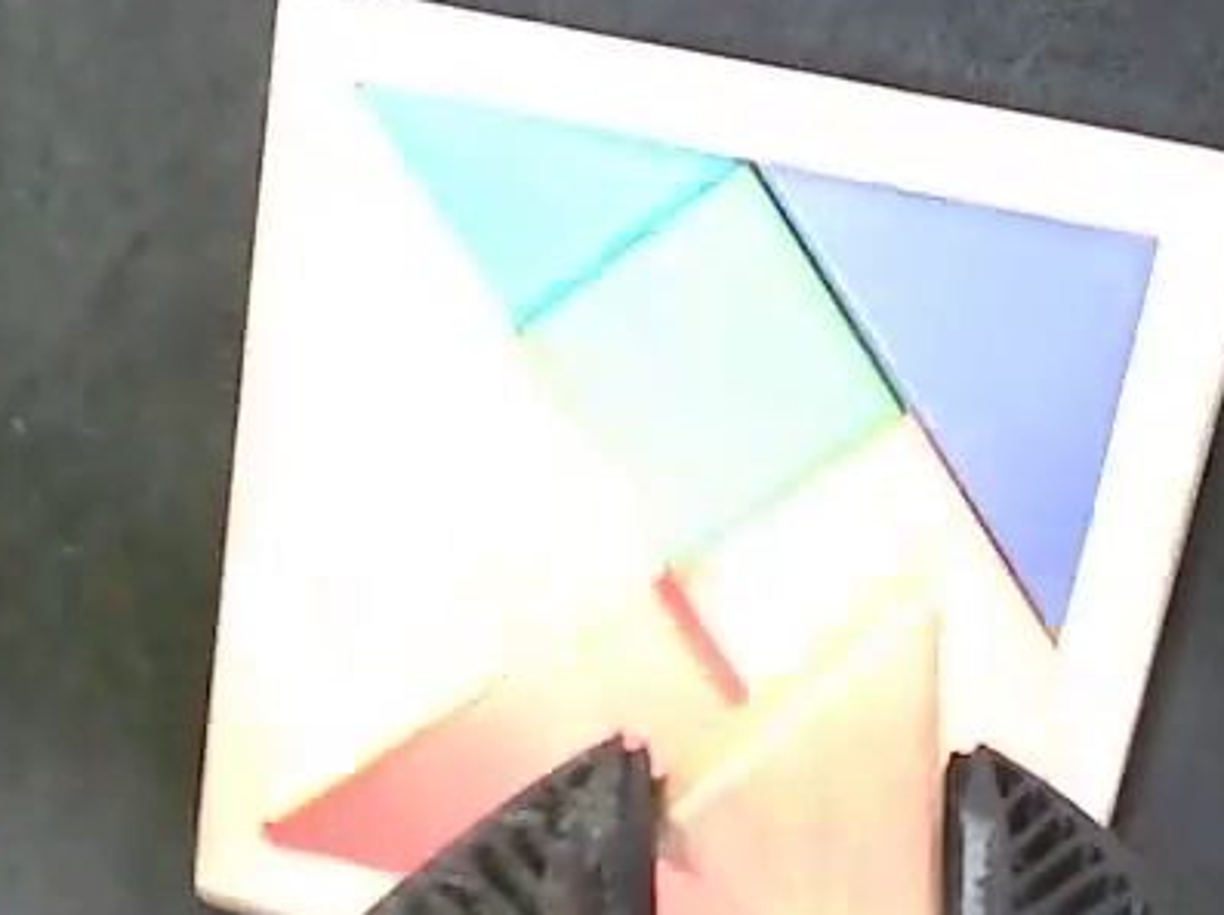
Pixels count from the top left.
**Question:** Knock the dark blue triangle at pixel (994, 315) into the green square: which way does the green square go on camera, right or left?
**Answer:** Left

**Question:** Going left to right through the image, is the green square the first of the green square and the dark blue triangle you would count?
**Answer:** Yes

